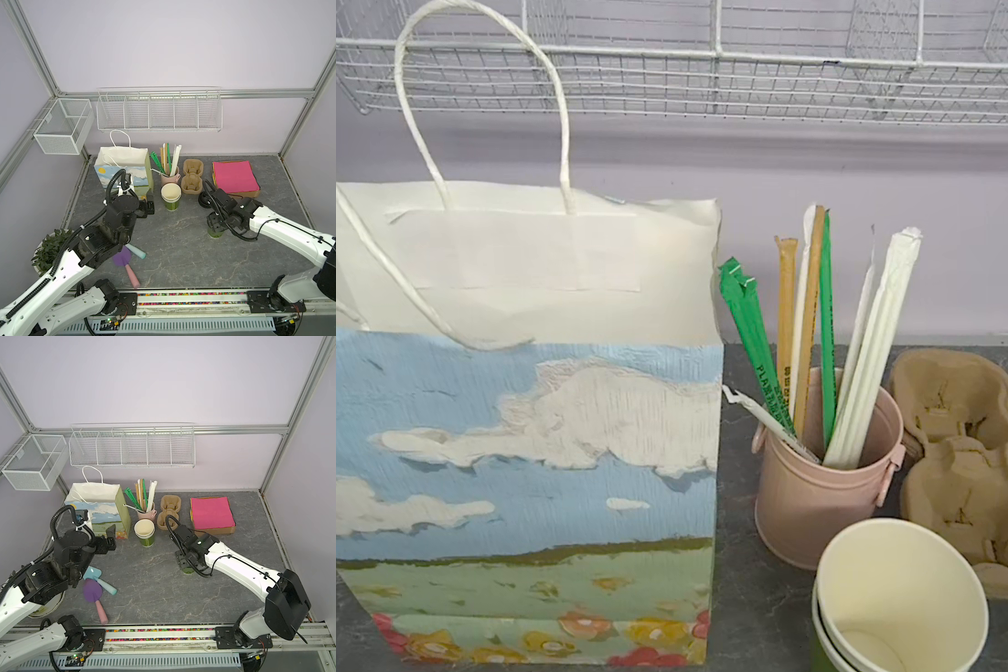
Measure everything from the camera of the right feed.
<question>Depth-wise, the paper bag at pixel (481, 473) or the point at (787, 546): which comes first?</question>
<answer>Closer: the paper bag at pixel (481, 473)</answer>
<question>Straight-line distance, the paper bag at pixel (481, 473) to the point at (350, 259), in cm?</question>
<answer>The distance is about 15 cm.</answer>
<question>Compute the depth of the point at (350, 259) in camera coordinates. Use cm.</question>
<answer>That's 36 cm.</answer>
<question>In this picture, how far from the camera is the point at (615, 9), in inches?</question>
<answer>20 in from the camera.</answer>
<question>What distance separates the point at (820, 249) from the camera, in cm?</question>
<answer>Around 42 cm.</answer>
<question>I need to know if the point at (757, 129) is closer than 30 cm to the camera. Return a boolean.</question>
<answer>False</answer>
